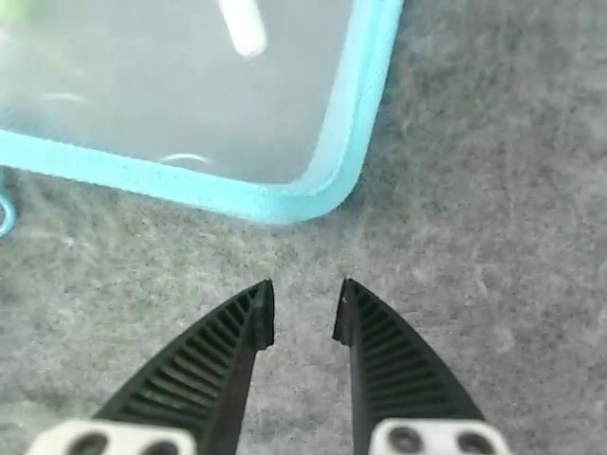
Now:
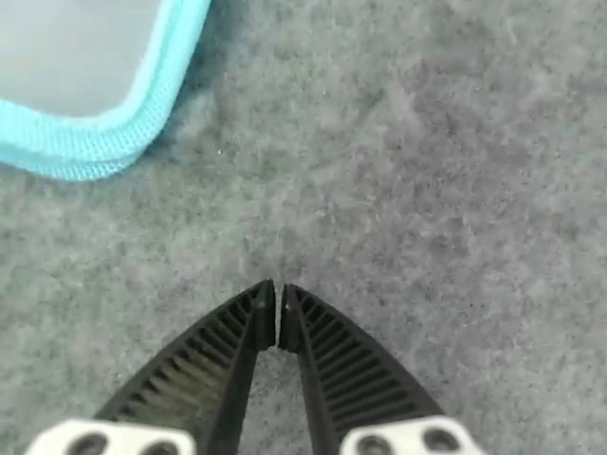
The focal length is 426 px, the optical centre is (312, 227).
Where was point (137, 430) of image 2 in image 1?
on the gripper
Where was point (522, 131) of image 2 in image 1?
[494, 367]
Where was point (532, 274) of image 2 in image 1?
out of view
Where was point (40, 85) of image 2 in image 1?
[87, 391]
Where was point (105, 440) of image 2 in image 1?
on the gripper
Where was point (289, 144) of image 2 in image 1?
[284, 405]
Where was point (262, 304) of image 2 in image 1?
on the gripper
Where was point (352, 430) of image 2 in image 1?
on the gripper
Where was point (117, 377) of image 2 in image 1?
out of view
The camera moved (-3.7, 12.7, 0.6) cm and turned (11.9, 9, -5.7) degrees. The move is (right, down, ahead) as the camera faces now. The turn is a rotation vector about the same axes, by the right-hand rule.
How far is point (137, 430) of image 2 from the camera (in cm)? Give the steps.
Same point in image 1: it moves with the camera, so can't triangulate
Depth by eye ≈ 7.2 cm
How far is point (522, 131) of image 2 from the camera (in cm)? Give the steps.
Same point in image 1: (494, 367)
Lens distortion: small
Corrected for the turn = (494, 367) rotated by (-11.9, -9, 5.7) degrees = (413, 479)
Disparity in y = 479 - 131 = 348 px
Pixels from centre = 479 - 227 = 252 px
Depth = (focal length · move down - pixels from centre · move ahead) / disparity = (426 · 12.7 - 252 · 0.6) / 348 = (5410.2 - 151.2) / 348 = 5259 / 348 = 15.1 cm
